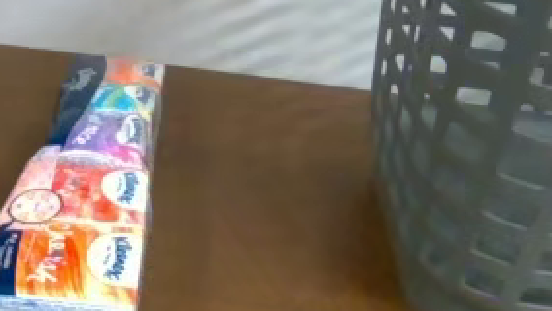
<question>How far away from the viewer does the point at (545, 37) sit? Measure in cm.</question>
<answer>Somewhere near 24.4 centimeters.</answer>
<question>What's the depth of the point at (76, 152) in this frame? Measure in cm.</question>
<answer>The point at (76, 152) sits about 34.9 centimeters away.</answer>
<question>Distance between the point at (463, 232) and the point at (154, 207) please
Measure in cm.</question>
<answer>They're about 19.8 centimeters apart.</answer>
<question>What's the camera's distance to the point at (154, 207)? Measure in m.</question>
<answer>About 0.414 meters from the camera.</answer>
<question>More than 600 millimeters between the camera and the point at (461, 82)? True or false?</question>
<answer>false</answer>
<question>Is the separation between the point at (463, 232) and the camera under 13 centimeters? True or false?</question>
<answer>false</answer>
